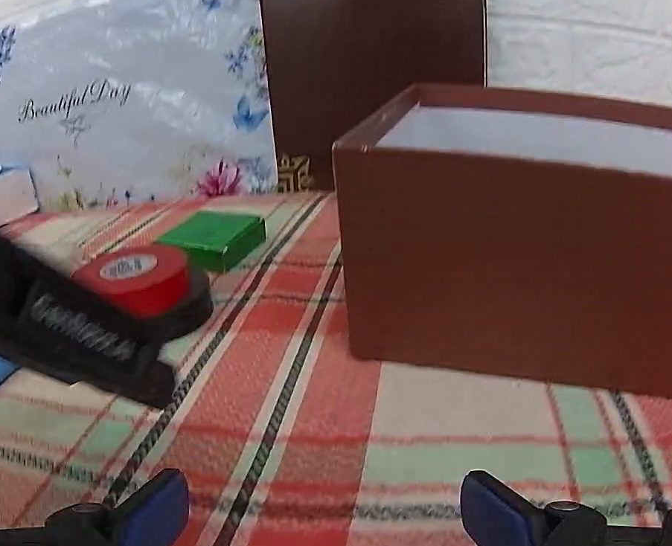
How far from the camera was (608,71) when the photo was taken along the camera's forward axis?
47.3cm

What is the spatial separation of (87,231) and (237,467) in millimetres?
376

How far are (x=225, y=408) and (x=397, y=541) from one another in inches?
4.17

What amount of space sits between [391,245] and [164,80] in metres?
0.416

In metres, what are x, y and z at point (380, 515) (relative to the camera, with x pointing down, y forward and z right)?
(0.081, 0.172, 0.015)

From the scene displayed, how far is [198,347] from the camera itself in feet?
0.943

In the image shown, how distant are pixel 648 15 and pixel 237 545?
56.2 centimetres

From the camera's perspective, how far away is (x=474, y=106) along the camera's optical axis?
359 millimetres

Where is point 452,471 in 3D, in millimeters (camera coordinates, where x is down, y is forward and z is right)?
(72, 189, 43)

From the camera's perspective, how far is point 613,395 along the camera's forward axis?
0.738 ft

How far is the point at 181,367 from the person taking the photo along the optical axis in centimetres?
26.9

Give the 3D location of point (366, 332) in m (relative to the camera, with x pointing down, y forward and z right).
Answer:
(0.028, 0.261, 0.014)

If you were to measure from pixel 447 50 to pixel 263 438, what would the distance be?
40.4 centimetres

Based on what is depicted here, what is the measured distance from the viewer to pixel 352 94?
1.683 feet

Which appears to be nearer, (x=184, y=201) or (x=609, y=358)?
(x=609, y=358)

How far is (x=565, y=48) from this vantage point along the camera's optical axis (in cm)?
47.5

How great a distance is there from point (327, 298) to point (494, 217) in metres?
0.142

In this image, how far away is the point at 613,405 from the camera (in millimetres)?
218

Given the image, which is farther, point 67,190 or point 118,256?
point 67,190

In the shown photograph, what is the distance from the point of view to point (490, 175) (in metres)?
0.203

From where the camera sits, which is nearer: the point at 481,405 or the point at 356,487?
the point at 356,487

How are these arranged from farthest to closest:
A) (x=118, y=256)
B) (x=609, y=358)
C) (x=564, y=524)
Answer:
(x=118, y=256) → (x=609, y=358) → (x=564, y=524)

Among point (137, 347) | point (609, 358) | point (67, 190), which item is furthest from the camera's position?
point (67, 190)
